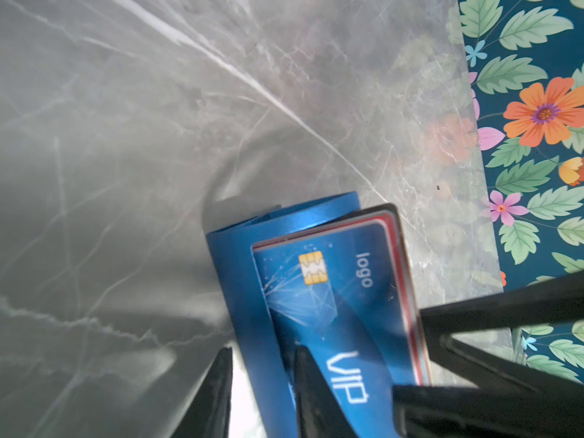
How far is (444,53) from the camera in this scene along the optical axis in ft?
1.07

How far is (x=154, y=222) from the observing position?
8.7 cm

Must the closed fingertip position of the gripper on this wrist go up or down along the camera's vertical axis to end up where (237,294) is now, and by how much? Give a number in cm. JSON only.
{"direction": "up", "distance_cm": 2.3}

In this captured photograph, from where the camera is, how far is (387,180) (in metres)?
0.21

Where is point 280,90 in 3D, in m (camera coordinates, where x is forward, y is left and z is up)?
(0.134, 0.007, 0.065)

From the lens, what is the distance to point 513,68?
41.2 centimetres

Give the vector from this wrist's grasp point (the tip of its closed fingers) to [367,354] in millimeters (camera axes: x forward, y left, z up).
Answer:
(0, -38, 5)

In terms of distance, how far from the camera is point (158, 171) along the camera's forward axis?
8.8 cm

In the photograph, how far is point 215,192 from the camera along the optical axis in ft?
0.34

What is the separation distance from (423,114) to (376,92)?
0.299 ft

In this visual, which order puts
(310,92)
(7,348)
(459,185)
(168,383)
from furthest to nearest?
(459,185)
(310,92)
(168,383)
(7,348)

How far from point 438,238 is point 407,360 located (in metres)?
0.21

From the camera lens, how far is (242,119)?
116 millimetres

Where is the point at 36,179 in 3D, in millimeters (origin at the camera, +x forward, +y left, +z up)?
(65, 76, 11)

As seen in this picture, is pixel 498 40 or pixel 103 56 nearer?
pixel 103 56

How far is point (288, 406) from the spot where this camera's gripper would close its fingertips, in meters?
0.02

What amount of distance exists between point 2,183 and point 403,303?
128 mm

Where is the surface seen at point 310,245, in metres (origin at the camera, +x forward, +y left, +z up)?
(0.088, -0.006, -0.009)

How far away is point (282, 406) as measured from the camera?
10.0 centimetres

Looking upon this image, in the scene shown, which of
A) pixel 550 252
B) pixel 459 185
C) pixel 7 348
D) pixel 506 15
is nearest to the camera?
pixel 7 348

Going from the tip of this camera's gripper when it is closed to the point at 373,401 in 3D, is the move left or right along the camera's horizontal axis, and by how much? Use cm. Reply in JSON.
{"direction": "right", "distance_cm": 4.2}

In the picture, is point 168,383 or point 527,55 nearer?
point 168,383

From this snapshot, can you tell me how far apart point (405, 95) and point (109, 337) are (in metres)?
0.28

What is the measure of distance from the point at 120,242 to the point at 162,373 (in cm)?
4.8

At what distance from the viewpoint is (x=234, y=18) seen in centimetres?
11.7

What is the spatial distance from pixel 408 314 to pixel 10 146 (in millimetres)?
134

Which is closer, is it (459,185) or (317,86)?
(317,86)
